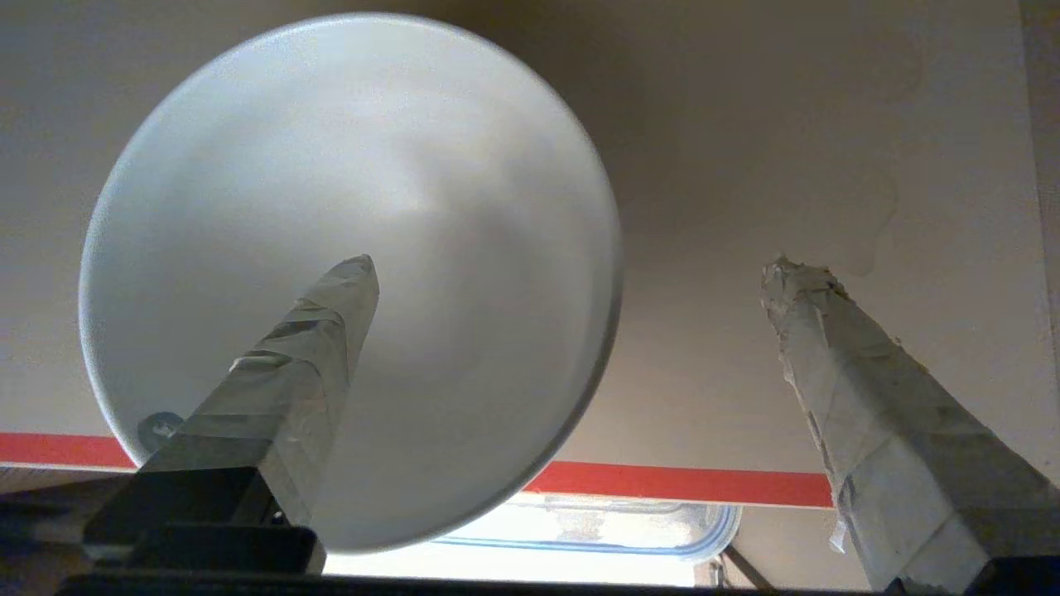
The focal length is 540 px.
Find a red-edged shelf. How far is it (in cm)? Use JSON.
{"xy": [703, 484], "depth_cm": 16.1}
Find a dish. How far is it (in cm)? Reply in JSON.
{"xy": [431, 206], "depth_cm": 16.3}
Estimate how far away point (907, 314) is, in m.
0.166
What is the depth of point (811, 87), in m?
0.179
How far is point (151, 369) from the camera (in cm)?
11.8
